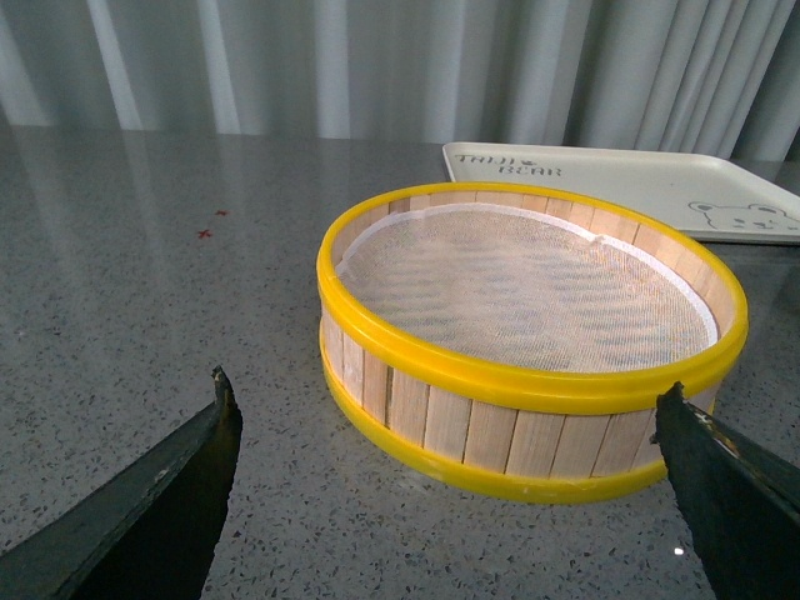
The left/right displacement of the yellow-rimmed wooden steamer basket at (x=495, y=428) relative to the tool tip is 2.8 cm right.
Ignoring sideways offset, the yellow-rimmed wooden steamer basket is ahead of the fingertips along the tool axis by 6.5 cm.
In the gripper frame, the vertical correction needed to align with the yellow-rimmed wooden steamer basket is 6.6 cm down.
